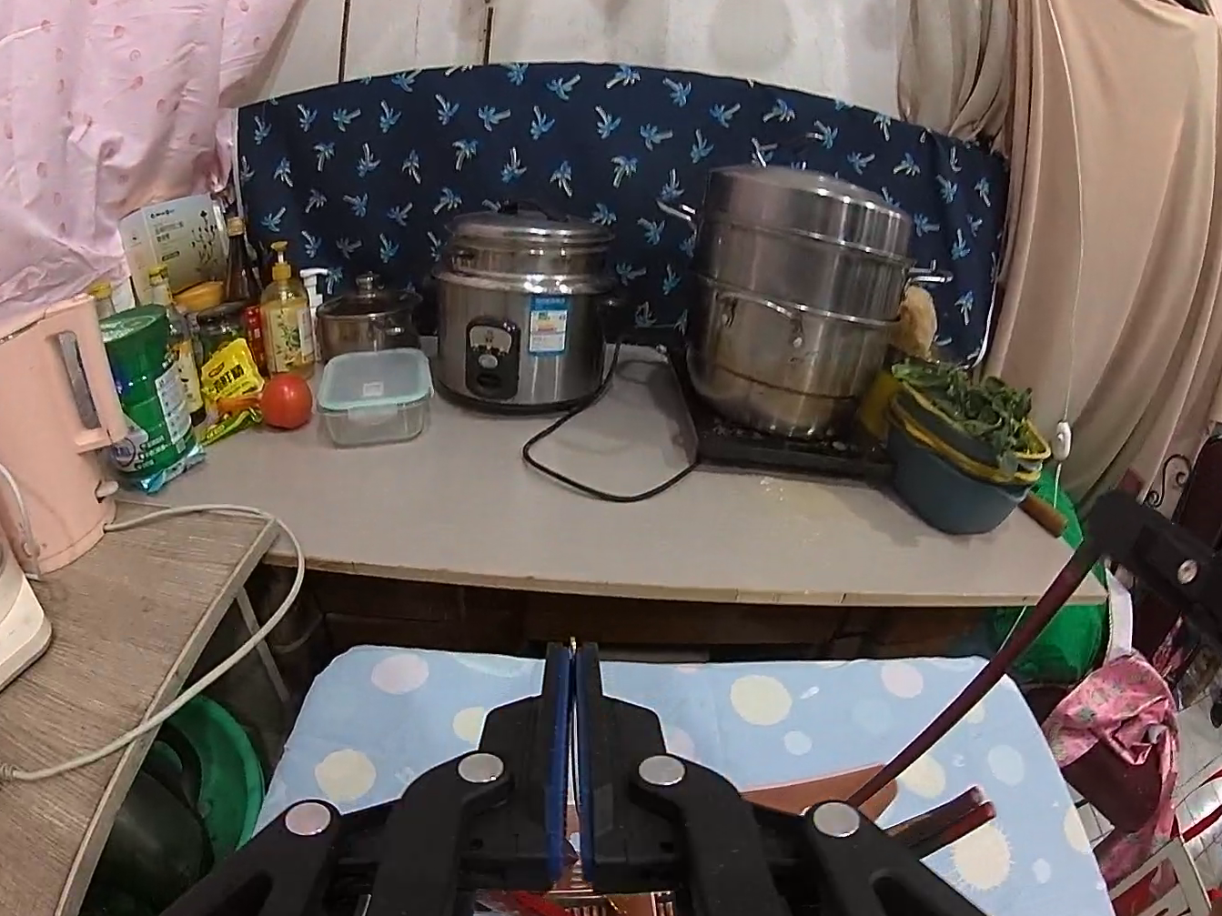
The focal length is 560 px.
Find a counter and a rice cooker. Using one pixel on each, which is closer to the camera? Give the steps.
Counter: pixel (754, 550), depth ≈ 55.0 cm
Rice cooker: pixel (522, 323), depth ≈ 66.3 cm
Depths: 55.0 < 66.3
Closer to the camera: counter
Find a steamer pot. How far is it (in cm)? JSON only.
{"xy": [800, 305], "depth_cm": 55.6}
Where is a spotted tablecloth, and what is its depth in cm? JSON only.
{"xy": [800, 723], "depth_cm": 41.0}
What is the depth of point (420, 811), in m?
0.066
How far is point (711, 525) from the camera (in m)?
0.580
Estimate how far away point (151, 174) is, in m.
0.582
